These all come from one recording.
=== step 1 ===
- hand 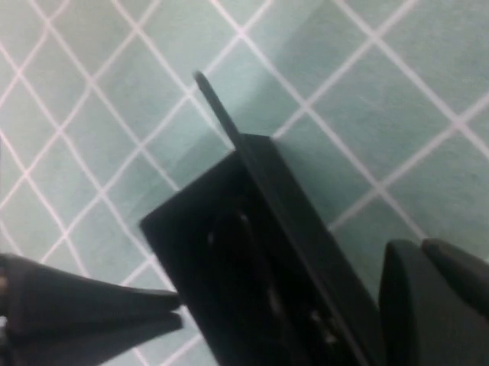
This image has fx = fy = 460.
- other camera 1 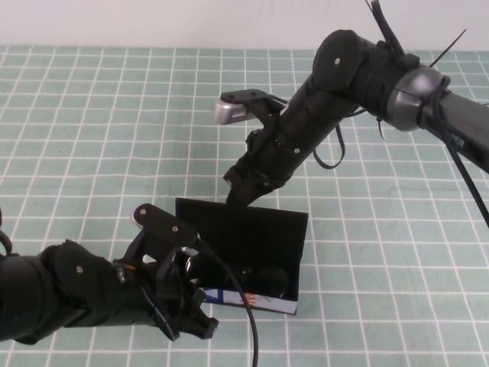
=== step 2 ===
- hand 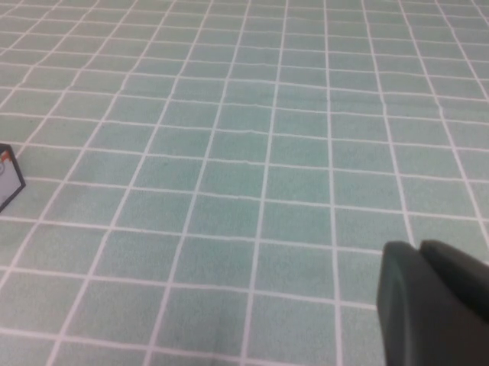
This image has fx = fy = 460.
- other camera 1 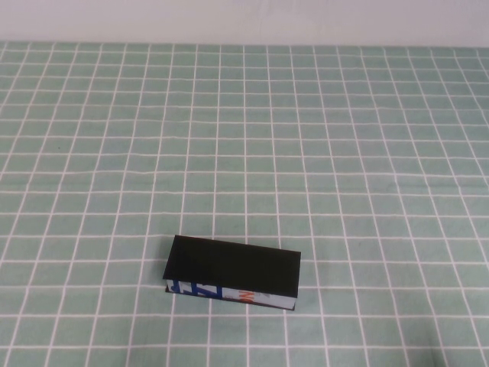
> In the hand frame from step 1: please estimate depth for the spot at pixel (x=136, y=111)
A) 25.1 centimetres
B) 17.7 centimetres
A)
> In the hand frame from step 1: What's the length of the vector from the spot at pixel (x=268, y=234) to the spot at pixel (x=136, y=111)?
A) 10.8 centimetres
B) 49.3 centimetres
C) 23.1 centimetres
A)
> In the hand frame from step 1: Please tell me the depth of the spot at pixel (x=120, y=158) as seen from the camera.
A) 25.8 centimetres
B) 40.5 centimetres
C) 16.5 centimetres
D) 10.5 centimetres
A)
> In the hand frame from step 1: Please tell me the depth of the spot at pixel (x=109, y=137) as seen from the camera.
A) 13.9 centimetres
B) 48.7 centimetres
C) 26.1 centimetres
C)
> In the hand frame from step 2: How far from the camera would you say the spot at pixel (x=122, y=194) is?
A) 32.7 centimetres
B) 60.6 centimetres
A)
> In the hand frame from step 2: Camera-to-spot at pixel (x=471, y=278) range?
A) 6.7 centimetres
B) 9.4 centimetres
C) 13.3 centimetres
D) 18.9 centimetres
B)
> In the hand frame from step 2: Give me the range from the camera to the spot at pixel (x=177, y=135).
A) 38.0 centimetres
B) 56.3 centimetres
A)
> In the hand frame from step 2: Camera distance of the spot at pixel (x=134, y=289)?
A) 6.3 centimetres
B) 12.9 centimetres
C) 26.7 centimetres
C)
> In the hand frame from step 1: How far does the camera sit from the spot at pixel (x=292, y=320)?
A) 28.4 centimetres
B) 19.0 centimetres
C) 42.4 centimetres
B)
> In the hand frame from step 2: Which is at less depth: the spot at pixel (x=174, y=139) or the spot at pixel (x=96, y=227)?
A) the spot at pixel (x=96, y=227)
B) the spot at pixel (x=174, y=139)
A)
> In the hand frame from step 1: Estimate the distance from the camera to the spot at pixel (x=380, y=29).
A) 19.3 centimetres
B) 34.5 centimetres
A)
